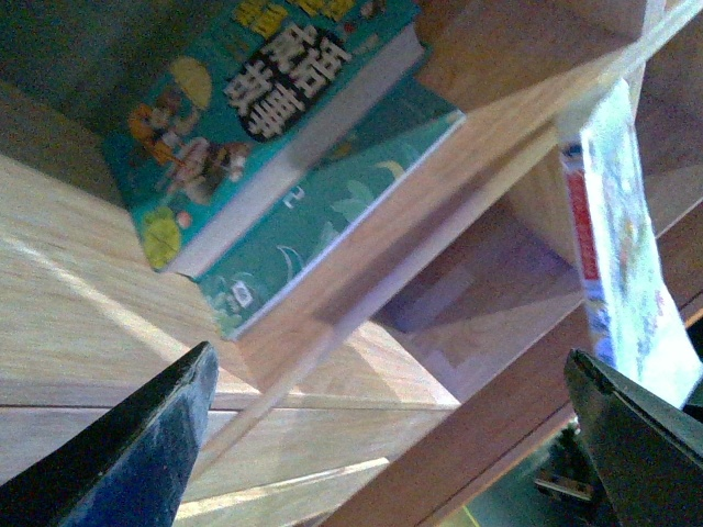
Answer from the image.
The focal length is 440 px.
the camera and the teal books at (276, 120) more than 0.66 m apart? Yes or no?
no
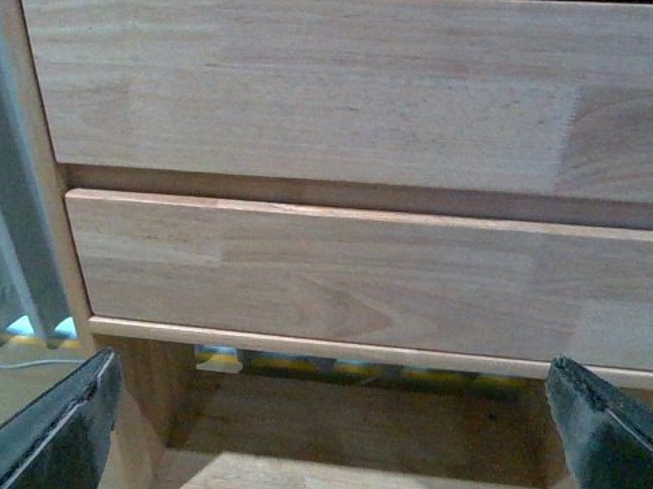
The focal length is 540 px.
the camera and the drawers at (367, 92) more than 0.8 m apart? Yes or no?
no
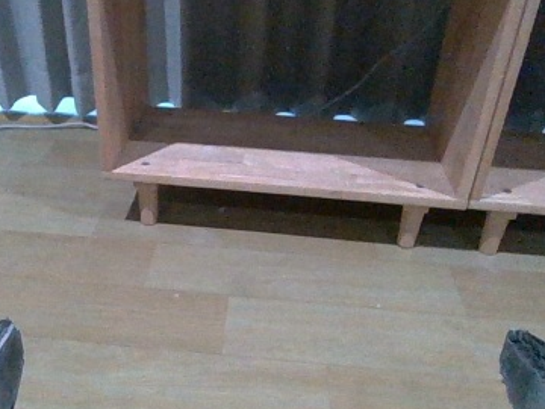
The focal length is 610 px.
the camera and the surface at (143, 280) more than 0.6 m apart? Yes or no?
yes
